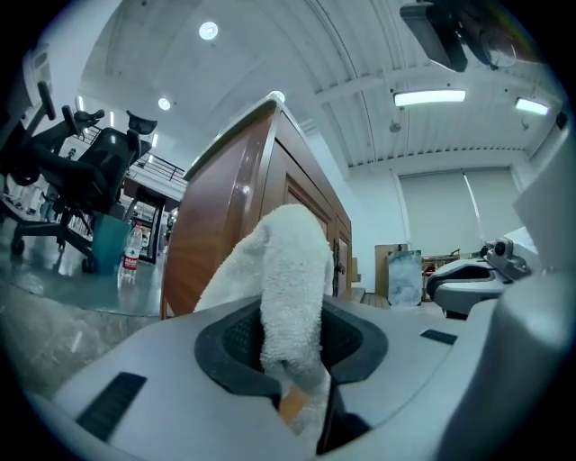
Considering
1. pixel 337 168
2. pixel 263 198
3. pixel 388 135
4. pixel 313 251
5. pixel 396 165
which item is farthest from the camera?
pixel 337 168

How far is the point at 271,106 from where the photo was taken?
0.17 metres

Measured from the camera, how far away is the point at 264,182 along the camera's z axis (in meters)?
0.14

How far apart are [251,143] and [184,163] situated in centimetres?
772.0

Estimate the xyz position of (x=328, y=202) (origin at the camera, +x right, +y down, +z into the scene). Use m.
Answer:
(0.106, -0.067, 0.337)

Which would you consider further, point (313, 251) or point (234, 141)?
point (234, 141)

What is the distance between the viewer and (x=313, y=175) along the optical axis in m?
0.27

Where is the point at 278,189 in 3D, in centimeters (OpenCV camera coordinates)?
(-1.1, -4.8, 16.5)

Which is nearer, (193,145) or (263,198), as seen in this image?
(263,198)

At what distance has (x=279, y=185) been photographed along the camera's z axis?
0.546 feet

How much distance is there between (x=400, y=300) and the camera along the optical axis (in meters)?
1.61

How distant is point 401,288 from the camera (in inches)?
65.42

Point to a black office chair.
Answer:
(98, 162)

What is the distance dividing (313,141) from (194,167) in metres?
5.09

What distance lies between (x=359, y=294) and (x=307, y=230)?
8.154ft

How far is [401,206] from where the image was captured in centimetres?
243.3

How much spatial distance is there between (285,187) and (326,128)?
2.64 metres

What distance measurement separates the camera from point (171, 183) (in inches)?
184.39
